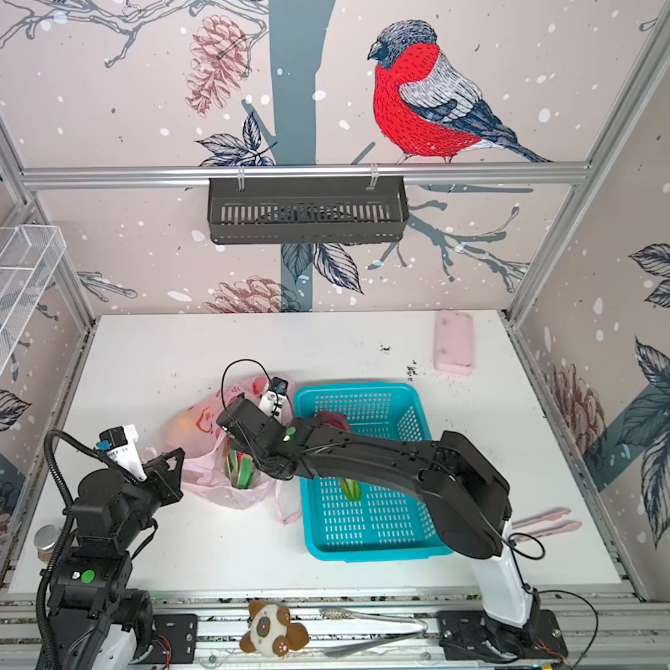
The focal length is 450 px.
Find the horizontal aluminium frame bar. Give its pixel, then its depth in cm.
(29, 175), 96.3 cm
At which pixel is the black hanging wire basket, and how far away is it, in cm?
(277, 209), 110.0 cm
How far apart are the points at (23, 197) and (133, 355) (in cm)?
43.5
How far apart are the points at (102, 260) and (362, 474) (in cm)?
90.1
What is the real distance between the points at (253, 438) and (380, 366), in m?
0.56
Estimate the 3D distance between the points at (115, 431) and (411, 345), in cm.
79.7
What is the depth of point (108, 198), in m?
1.04
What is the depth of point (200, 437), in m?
0.91
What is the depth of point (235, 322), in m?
1.25
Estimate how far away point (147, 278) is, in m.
1.19
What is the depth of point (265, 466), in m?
0.67
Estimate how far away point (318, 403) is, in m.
0.98
